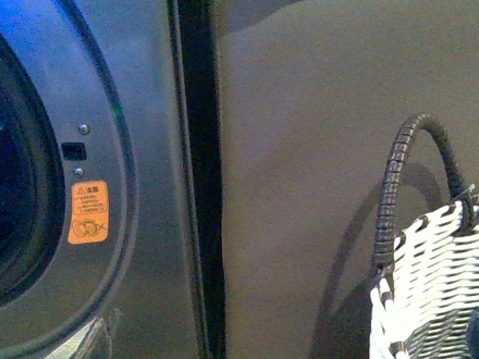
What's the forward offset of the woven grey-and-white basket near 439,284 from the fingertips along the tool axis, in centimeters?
approximately 22.9 cm
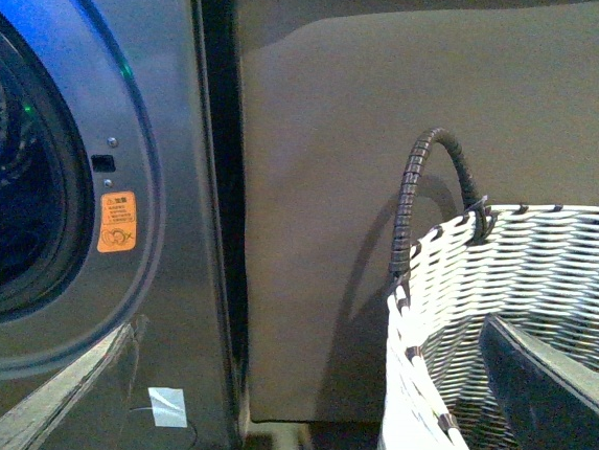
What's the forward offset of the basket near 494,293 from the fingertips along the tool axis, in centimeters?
approximately 24.9 cm
